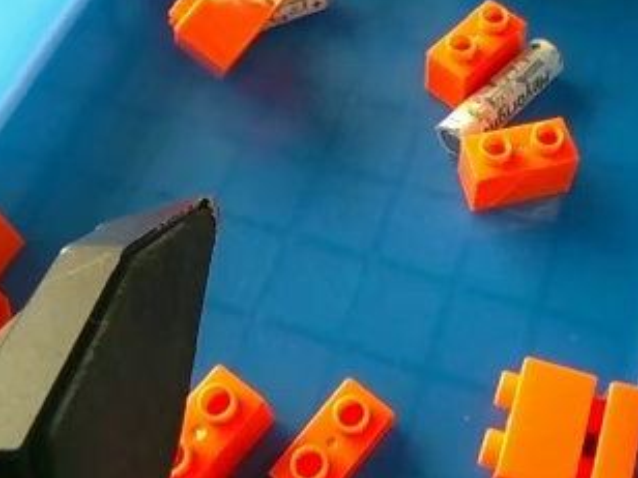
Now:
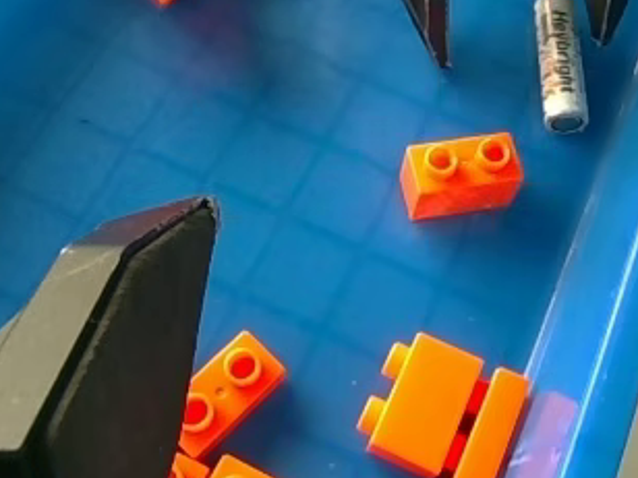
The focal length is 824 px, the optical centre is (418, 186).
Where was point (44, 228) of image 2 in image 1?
hidden
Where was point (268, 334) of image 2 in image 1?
[372, 379]
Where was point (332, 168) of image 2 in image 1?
[410, 208]
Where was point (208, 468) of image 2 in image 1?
out of view
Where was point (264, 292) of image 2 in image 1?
[362, 339]
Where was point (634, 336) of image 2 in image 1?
out of view
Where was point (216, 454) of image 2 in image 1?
out of view
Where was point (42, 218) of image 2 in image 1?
hidden
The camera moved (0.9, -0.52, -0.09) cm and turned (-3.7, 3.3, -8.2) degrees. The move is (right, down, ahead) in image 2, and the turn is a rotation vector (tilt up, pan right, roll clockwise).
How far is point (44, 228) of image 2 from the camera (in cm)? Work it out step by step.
Same point in image 1: hidden, so can't triangulate
Estimated depth: about 21.1 cm
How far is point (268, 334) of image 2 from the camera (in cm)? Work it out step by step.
Same point in image 1: (372, 379)
Lens distortion: small
Corrected for the turn = (372, 379) rotated by (3.7, -3.3, 8.2) degrees = (302, 313)
Disparity in x = 302 - 268 = 34 px
Pixels from centre = 302 - 418 = -116 px
Depth = (focal length * move right - pixels from centre * move ahead) / disparity = (824 * 0.9 - (-116) * (-0.09)) / 34 = (741.6 - 10.44) / 34 = 731.16 / 34 = 21.5 cm
